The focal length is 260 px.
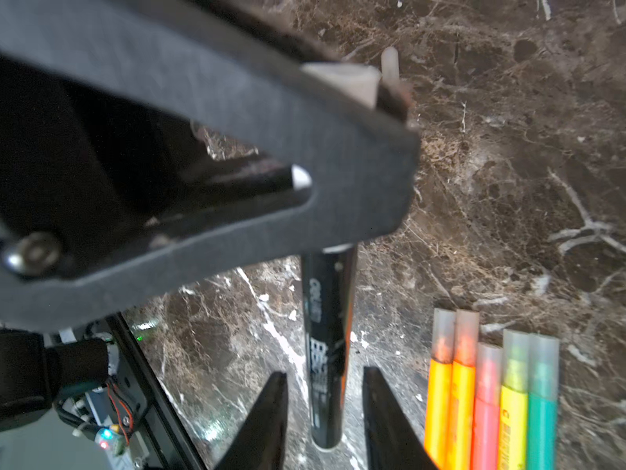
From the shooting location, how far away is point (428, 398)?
19.7cm

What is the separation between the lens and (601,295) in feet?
0.540

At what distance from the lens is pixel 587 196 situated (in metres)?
0.173

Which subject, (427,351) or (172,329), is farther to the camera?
(172,329)

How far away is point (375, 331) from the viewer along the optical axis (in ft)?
0.748

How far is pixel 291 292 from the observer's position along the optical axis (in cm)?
26.9

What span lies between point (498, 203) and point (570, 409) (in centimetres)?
13.6

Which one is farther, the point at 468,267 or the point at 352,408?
the point at 352,408

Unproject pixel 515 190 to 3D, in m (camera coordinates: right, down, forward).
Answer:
(0.154, -0.031, 0.192)

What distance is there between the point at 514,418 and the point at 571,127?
0.194 metres

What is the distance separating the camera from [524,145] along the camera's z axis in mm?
193

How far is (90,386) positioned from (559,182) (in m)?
0.533

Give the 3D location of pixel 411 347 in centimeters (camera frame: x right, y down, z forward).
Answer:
(8.2, 8.6, 21.4)

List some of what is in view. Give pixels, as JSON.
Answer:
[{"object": "black pen", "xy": [326, 346]}]

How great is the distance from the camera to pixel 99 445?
0.373 m

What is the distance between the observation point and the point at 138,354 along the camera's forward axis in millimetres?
364

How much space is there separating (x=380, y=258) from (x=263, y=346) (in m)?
0.149

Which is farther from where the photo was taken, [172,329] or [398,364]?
[172,329]
